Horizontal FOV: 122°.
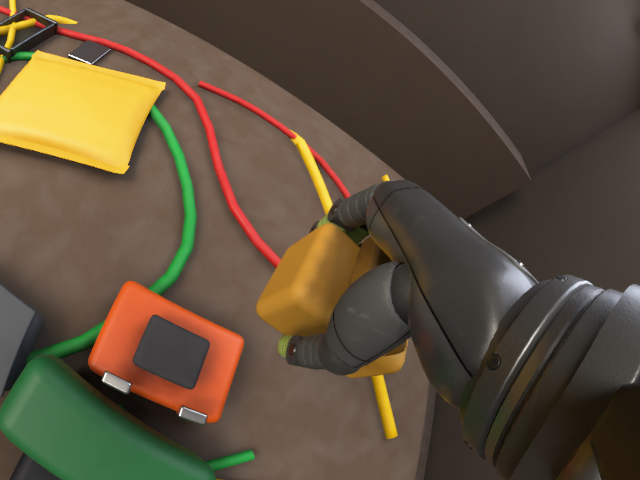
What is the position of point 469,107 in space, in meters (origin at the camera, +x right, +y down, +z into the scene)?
(0.719, -0.637, 1.230)

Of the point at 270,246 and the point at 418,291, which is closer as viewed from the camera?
the point at 418,291

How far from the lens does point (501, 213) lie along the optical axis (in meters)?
1.842

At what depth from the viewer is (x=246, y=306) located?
361mm

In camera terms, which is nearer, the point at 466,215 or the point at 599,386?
the point at 599,386

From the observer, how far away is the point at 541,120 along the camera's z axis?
1.403m

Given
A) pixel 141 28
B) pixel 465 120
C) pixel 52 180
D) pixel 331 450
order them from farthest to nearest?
pixel 465 120, pixel 141 28, pixel 331 450, pixel 52 180

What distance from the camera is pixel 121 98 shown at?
329 millimetres

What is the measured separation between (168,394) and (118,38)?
1.959 feet

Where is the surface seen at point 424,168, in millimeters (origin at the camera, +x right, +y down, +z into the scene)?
(588, -403, 1595)

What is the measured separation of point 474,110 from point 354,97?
1.956 feet

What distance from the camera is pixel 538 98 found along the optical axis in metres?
1.306

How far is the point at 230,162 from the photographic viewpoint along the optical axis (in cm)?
43.4

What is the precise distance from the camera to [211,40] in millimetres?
1215

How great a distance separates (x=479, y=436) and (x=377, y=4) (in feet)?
5.313

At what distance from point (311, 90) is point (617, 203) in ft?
5.836

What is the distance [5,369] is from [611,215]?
2086 millimetres

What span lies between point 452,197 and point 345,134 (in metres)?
1.301

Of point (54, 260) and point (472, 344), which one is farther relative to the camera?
point (54, 260)

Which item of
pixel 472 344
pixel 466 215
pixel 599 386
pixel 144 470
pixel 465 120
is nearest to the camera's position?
pixel 599 386

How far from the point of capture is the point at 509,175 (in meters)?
1.457

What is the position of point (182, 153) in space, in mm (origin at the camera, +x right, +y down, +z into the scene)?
(-191, -120, 378)

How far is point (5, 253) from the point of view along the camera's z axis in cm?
20.2
